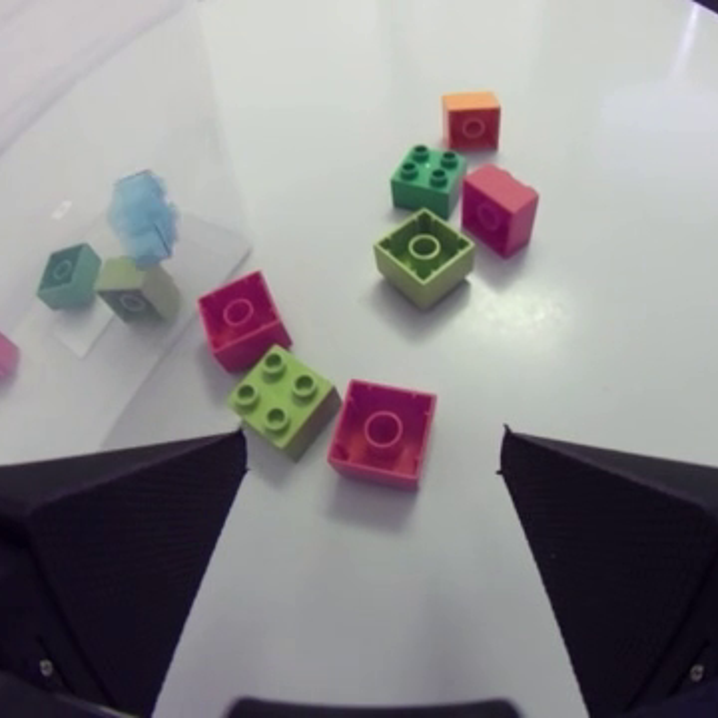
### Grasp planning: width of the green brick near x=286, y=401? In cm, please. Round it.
Looks like 4 cm.

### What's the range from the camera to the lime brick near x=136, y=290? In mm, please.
The camera is 169 mm from the lime brick near x=136, y=290.

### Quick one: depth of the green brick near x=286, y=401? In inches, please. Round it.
About 6 in.

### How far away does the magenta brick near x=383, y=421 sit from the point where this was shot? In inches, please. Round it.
Close to 6 in.

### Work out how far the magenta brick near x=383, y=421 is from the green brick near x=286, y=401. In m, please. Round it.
It comes to 0.04 m.

